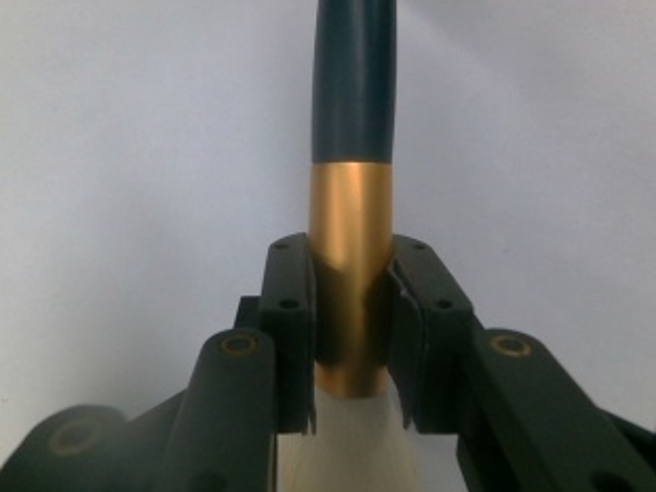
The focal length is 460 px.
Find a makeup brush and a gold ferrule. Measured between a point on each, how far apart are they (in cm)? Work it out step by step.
Makeup brush: at (351, 461), depth ≈ 7.8 cm
Gold ferrule: at (351, 205), depth ≈ 7.8 cm
Gap in the image plane ≈ 4.4 cm
Depth gap = 7.8 − 7.8 = 0.0 cm
Distance = √(gap in the image plane² + depth gap²) = √(4.4² + 0.0²) = 4.4 cm
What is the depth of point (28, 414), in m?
0.151
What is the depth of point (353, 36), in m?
0.074
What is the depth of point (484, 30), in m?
0.149
